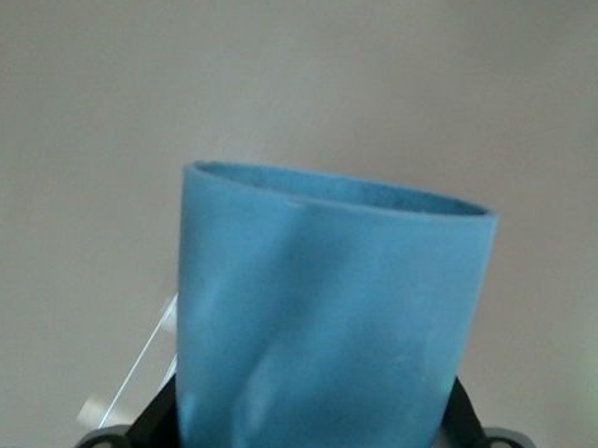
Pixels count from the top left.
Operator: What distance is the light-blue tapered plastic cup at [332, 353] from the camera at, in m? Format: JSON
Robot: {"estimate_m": 0.099}
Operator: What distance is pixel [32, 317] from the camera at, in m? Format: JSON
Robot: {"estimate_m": 0.613}
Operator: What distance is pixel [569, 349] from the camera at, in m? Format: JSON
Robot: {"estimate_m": 0.480}
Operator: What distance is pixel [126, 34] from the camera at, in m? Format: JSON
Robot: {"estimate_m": 0.403}
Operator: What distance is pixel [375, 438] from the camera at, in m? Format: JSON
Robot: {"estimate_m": 0.106}
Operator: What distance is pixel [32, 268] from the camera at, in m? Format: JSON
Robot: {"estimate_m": 0.566}
